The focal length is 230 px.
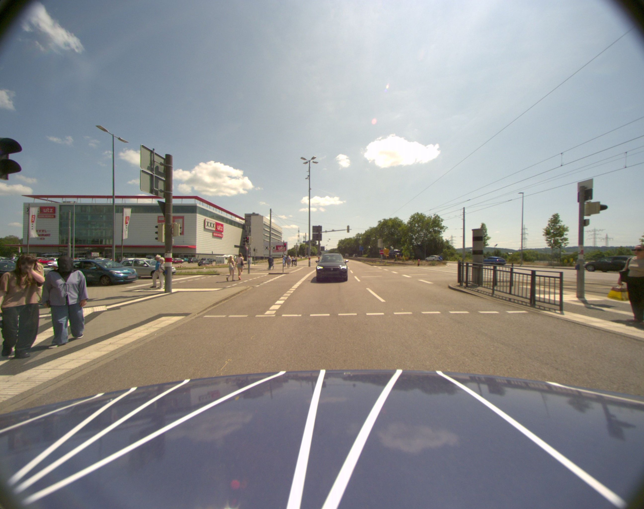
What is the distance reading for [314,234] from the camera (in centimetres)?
3665

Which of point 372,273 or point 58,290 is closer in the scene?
point 58,290

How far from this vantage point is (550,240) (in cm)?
3462

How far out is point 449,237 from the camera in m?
65.1

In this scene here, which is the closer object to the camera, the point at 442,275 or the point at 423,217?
the point at 442,275

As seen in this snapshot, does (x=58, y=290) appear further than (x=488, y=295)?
No

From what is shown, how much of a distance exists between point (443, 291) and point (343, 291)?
404cm

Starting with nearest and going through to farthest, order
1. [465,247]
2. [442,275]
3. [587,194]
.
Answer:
[587,194]
[442,275]
[465,247]

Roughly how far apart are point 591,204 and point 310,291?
9972mm

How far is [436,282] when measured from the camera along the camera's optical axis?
40.0ft

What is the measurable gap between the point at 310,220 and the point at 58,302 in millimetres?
26758

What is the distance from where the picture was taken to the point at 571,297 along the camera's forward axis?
7.43 metres

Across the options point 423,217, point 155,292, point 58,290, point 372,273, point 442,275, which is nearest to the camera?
point 58,290

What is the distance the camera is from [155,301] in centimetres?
900

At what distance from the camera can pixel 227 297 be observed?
8893 millimetres

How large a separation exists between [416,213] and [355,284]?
217 ft

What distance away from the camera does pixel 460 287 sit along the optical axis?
952cm

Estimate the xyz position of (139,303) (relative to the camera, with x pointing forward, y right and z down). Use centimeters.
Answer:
(865, -705, 177)

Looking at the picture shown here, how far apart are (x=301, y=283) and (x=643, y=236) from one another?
130ft

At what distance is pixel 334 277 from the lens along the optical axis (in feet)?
49.0

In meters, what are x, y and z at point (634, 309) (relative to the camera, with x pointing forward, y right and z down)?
(4.57, 6.29, 1.05)

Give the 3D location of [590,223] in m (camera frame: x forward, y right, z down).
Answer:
(6.92, 8.18, -1.01)

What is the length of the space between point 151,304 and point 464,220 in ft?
191
